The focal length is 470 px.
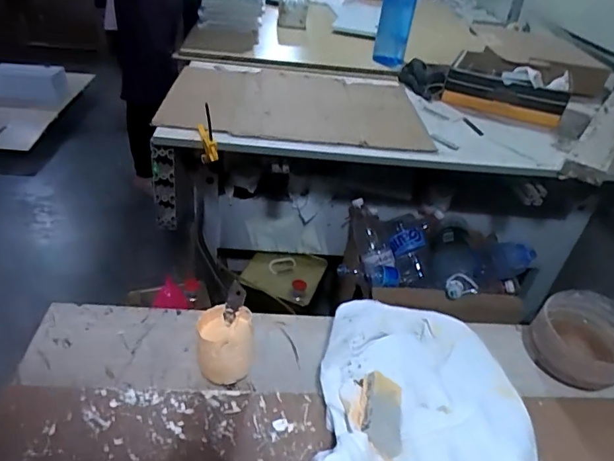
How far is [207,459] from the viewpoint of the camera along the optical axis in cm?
43.6

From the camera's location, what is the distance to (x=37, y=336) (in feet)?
1.741

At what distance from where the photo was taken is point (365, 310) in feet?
1.878

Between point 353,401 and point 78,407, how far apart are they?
0.873 ft

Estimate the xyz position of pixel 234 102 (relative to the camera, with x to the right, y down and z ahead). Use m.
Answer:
(-0.204, -0.362, 1.309)

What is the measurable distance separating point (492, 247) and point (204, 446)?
1246mm

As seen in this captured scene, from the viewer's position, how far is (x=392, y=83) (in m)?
1.496

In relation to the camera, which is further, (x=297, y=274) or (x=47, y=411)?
(x=297, y=274)

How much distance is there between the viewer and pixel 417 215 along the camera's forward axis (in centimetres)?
149.3

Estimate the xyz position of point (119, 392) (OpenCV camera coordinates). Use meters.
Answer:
(-0.190, 0.163, 0.474)

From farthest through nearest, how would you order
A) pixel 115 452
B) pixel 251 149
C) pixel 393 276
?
pixel 393 276 → pixel 251 149 → pixel 115 452

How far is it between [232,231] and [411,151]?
2.373 feet

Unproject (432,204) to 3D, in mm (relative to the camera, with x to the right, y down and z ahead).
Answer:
(410, -86, 1574)

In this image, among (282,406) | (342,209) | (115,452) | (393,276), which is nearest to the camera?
(115,452)

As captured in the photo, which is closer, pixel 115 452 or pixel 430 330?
pixel 115 452

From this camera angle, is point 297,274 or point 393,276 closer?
point 393,276

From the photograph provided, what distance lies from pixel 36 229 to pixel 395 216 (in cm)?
190.1

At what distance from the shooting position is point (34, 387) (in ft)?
1.523

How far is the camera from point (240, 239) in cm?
160.3

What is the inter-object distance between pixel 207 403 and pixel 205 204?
107.1cm

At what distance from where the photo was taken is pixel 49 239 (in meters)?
2.330

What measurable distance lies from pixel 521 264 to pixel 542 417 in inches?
35.62

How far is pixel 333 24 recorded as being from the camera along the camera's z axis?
1857mm
